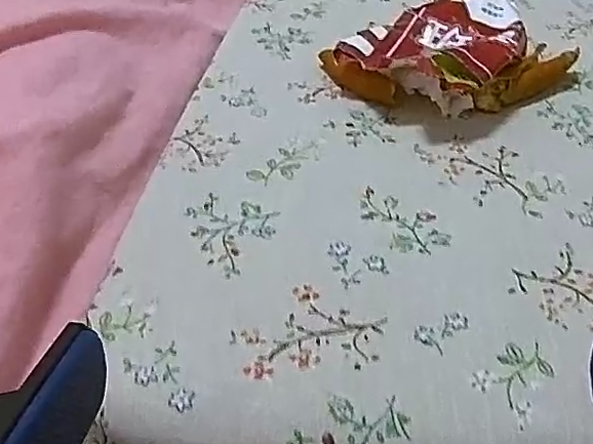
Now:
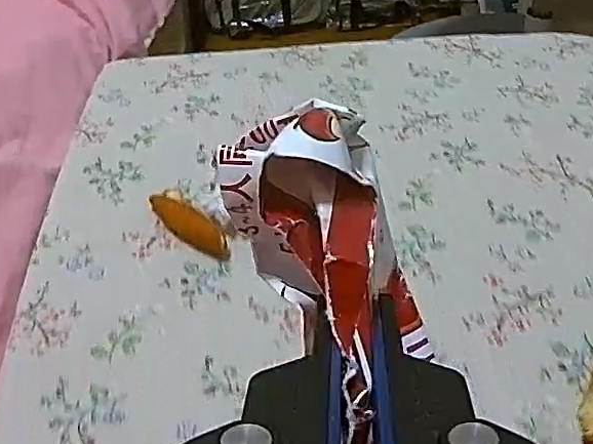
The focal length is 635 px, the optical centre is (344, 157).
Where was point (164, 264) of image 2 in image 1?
[330, 109]
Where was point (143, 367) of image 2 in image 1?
[300, 191]
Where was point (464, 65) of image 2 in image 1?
out of view
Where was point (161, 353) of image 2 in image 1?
[321, 180]
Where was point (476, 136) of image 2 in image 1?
out of view
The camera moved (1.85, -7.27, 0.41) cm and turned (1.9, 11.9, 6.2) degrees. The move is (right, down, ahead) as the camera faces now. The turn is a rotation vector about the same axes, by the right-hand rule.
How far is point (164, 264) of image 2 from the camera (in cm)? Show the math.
In image 1: (330, 109)
Lens distortion: too large to triangulate
Depth ≈ 35.6 cm
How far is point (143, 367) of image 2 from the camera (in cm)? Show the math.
In image 1: (300, 191)
Lens distortion: too large to triangulate
Depth ≈ 29.2 cm
